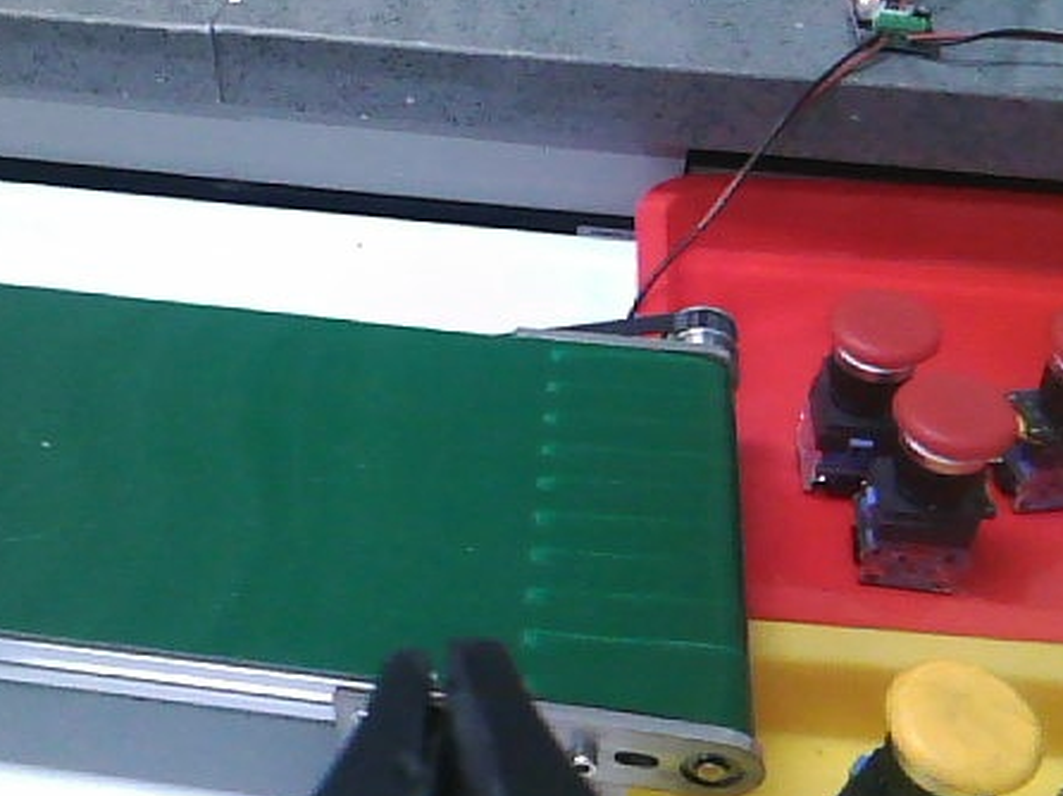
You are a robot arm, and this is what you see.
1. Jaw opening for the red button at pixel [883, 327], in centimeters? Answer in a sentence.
The breadth of the red button at pixel [883, 327] is about 3.6 centimeters.
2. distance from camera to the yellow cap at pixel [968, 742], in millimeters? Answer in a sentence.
From the lens, the yellow cap at pixel [968, 742] is about 291 millimeters away.
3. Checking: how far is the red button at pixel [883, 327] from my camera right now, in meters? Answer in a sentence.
The red button at pixel [883, 327] is at a depth of 0.410 meters.
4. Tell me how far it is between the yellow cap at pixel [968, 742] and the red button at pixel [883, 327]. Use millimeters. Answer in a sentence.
A string stretched from the yellow cap at pixel [968, 742] to the red button at pixel [883, 327] would measure 165 millimeters.
